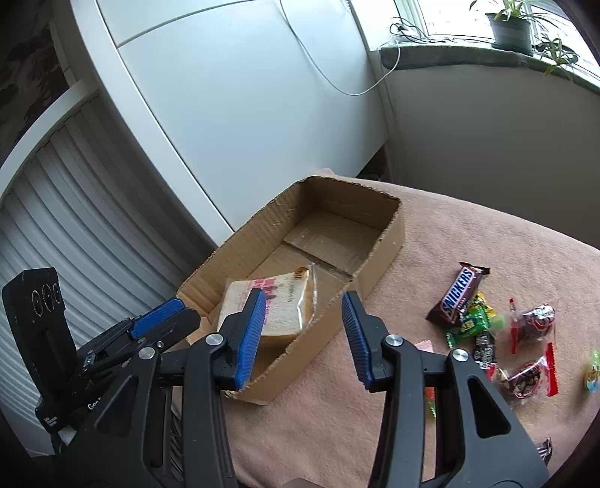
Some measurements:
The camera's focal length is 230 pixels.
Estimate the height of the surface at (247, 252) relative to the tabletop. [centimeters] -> 3.0
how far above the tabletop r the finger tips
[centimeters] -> 11.6
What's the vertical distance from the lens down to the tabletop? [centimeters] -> 22.6
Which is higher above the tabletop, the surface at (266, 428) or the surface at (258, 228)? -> surface at (258, 228)
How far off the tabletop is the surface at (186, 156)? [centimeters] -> 16.9
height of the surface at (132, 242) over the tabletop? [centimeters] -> 9.0
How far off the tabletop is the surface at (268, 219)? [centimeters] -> 4.4
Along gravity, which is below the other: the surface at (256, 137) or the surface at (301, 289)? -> surface at (301, 289)
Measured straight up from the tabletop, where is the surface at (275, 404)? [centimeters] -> 0.0
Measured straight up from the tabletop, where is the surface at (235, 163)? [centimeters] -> 10.8
